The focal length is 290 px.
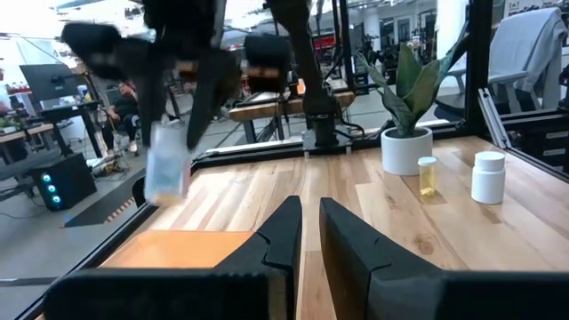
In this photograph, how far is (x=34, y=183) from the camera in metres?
3.356

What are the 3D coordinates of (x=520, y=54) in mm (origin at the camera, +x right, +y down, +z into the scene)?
(1280, -591, 1558)

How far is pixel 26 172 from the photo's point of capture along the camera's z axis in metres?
3.052

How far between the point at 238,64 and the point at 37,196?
4542mm

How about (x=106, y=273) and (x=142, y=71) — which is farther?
(x=142, y=71)

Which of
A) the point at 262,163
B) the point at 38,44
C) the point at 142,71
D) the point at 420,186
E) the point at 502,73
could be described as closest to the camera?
the point at 142,71

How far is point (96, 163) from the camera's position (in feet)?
13.066

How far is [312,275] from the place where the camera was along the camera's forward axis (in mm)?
361

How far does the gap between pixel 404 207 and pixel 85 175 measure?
3918 millimetres

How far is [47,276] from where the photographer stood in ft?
6.631

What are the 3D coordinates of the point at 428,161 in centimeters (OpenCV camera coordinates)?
(22.5, -0.2, 45.6)

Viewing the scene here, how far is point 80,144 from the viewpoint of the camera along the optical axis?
391.4cm

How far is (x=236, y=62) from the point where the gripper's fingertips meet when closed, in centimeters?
19.4

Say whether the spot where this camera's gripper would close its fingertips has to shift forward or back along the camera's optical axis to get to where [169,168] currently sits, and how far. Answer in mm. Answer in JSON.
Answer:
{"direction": "forward", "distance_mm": 129}

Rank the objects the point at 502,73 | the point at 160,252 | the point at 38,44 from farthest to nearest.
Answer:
the point at 38,44
the point at 502,73
the point at 160,252

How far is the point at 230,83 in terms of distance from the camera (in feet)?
0.842

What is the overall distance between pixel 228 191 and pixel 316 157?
0.254 metres

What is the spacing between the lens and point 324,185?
0.601m

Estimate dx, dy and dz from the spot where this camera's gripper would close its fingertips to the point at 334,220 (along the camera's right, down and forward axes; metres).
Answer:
(0.004, -0.002, -0.025)

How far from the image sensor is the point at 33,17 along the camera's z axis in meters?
3.688

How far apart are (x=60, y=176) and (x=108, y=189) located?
0.558 metres

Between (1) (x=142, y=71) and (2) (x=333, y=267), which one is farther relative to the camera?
(1) (x=142, y=71)

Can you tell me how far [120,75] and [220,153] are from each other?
2.134 ft

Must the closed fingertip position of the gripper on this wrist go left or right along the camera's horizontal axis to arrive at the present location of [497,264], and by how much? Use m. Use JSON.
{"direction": "right", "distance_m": 0.227}

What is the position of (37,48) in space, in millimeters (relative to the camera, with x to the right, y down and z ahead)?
(-3177, -1457, 3637)

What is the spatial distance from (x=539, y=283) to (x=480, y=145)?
2.423 feet
